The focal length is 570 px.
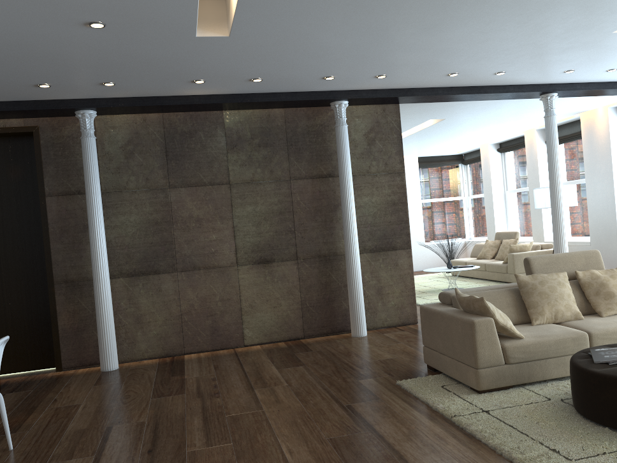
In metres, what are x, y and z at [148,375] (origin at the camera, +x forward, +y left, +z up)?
(5.92, 1.67, -1.50)

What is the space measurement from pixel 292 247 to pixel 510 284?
9.06ft

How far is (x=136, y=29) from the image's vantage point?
168 inches

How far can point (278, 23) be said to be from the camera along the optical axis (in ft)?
14.5

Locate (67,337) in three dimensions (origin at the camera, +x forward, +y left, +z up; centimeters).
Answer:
(649, 276, -122)

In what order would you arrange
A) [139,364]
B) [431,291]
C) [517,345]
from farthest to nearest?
[431,291] → [139,364] → [517,345]

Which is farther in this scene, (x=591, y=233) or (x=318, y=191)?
(x=591, y=233)

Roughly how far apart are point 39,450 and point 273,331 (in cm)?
338

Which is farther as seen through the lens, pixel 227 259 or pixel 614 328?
pixel 227 259

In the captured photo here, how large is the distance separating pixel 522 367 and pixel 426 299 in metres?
5.12

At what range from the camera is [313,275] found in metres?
7.13

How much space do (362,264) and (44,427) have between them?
4.10m

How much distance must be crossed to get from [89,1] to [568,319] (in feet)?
14.6

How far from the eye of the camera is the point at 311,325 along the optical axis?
7.11 meters

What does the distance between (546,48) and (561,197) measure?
249 cm

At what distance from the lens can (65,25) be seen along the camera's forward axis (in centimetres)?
410

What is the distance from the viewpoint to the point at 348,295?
6.99 metres

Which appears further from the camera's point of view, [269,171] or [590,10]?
[269,171]

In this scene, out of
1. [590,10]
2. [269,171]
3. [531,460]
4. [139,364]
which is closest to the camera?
[531,460]

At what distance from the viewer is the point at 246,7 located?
4057mm

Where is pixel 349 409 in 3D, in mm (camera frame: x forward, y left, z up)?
(4263, -311, -1342)

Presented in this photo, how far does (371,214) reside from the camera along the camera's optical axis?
7304 millimetres

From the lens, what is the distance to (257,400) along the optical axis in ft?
15.4
